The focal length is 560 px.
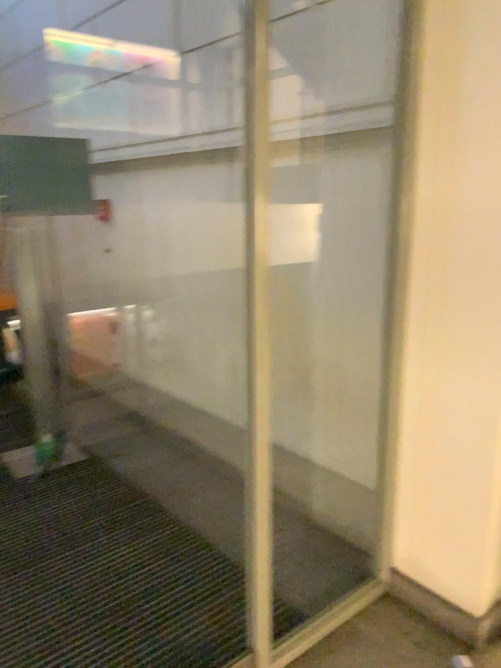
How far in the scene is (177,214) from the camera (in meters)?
3.25

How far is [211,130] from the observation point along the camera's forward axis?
2.84 m

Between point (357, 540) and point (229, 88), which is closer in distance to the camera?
point (357, 540)

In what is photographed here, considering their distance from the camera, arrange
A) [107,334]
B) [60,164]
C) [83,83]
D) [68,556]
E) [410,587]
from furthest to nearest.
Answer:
[107,334], [83,83], [60,164], [68,556], [410,587]

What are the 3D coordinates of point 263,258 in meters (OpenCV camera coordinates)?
(0.04, -0.18, 1.48)

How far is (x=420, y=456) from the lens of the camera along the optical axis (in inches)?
79.0

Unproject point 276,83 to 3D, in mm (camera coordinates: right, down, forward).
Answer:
(118, -1060, 2424)

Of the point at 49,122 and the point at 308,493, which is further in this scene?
the point at 49,122

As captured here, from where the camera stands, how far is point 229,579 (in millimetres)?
2217

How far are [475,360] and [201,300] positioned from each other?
1749 mm

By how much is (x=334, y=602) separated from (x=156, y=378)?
2.07 metres

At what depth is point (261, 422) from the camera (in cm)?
156

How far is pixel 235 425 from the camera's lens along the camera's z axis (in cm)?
313

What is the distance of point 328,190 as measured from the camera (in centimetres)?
233

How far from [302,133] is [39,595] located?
2.12m

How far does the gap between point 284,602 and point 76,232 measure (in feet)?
10.8

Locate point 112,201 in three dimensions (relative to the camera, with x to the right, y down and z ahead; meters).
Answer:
(-0.95, -0.87, 3.84)

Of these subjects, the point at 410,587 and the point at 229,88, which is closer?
the point at 410,587

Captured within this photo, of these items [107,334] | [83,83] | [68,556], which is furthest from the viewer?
[107,334]

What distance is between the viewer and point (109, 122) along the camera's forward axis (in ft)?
12.1

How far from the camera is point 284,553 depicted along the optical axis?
2396 mm

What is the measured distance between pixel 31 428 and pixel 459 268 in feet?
9.91

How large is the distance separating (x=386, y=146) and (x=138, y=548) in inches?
76.9
